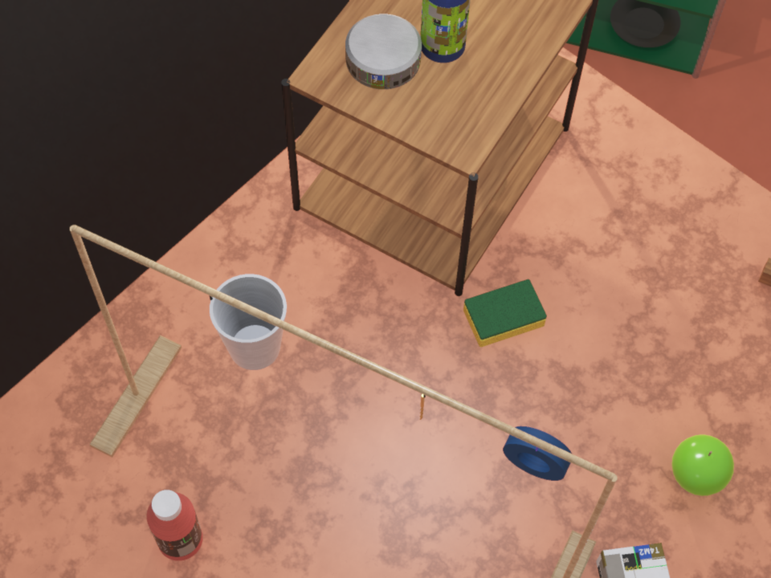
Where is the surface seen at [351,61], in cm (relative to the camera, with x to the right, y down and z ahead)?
(-3.8, -25.1, 148.9)

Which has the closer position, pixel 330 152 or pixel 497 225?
pixel 330 152

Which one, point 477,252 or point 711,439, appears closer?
point 711,439

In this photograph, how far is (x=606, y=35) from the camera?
2.894 m

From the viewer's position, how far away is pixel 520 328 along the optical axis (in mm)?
1652

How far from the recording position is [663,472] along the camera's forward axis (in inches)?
62.46

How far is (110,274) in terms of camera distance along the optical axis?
219.3cm

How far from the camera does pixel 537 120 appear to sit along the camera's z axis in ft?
5.413

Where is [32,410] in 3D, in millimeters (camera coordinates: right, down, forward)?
(-422, 146, 1613)

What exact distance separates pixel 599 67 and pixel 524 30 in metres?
1.359

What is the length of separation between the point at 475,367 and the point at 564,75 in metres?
0.380

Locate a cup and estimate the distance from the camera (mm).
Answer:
(248, 324), 1329 mm

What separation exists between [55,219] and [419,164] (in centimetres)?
62.6

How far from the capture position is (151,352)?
5.374 feet

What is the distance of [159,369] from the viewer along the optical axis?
1.627 metres

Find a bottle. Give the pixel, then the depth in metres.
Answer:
(174, 525), 1.446 metres

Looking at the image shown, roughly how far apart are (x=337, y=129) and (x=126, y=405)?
41.7 centimetres

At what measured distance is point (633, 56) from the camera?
2.869 meters
